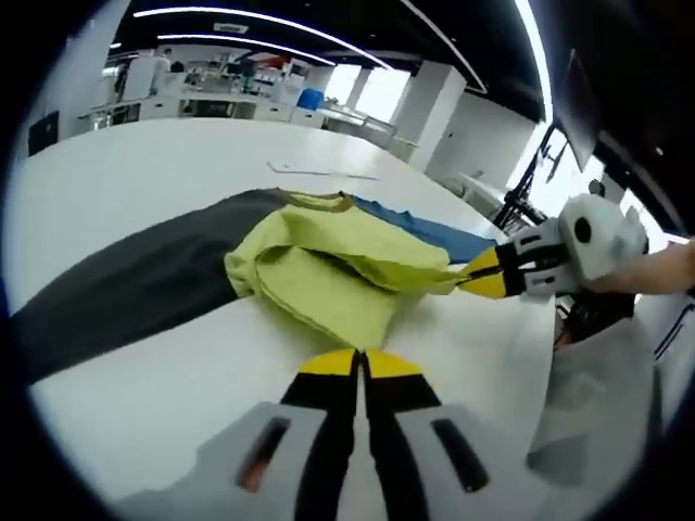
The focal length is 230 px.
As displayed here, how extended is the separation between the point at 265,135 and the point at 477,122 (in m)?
5.180

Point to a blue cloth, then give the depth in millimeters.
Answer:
(429,230), 442 millimeters

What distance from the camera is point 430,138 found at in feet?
13.293

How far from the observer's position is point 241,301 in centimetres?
17.5

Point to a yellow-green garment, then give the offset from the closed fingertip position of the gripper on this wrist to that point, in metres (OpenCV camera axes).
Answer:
[326, 271], offset (-0.027, -0.035, 0.091)

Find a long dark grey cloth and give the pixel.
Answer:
(130, 288)

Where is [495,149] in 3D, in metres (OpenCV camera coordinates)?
(2.967, -2.269, 3.863)

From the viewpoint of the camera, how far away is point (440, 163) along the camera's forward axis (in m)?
4.840

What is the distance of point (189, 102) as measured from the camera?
173.6 centimetres

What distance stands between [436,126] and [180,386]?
4.947 m

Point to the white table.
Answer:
(130,162)

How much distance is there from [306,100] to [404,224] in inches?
100.08

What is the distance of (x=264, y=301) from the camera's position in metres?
0.185

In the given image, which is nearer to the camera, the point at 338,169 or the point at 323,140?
the point at 338,169

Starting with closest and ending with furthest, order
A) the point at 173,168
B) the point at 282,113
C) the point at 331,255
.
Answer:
1. the point at 331,255
2. the point at 173,168
3. the point at 282,113

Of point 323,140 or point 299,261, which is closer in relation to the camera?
point 299,261

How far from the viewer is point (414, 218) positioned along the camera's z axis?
1.500ft

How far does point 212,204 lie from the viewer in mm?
258

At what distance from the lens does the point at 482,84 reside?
3.201m

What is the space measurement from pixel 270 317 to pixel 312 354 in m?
0.046

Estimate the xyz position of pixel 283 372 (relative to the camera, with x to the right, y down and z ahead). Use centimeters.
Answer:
(-5.2, 8.4, 14.3)
